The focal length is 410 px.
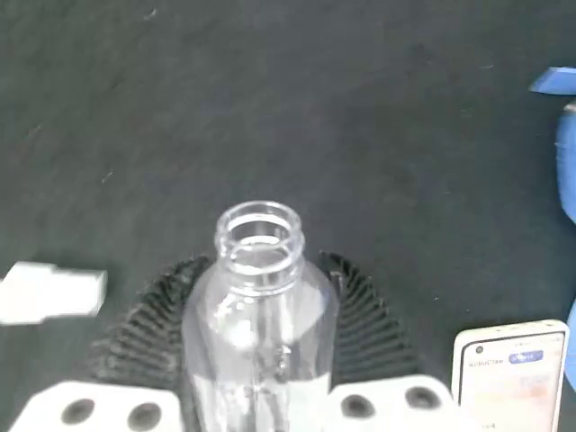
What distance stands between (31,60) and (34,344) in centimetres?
14.2

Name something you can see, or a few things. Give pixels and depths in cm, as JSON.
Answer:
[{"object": "phone", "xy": [510, 374], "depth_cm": 26.1}]

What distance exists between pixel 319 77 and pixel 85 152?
12.1 cm

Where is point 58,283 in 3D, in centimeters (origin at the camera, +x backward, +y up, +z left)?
(-20.5, -3.6, 11.3)

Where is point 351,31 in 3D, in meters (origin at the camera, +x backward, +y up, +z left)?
(-0.207, 0.091, -0.035)

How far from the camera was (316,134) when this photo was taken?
0.718 feet

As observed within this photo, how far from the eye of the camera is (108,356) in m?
0.09

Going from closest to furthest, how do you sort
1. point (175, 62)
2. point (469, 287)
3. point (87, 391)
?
1. point (87, 391)
2. point (175, 62)
3. point (469, 287)

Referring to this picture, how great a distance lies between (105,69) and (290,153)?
0.317 ft

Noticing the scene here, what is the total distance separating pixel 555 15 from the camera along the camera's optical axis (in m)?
0.23

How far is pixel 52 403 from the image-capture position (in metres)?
0.07

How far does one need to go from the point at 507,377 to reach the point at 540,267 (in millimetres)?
73

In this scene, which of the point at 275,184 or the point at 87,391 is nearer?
the point at 87,391

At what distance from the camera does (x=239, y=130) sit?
0.683 ft

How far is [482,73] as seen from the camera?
228 mm

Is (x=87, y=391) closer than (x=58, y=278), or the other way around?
(x=87, y=391)

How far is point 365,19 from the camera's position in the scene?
207 millimetres

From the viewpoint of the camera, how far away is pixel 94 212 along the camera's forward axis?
0.670 feet
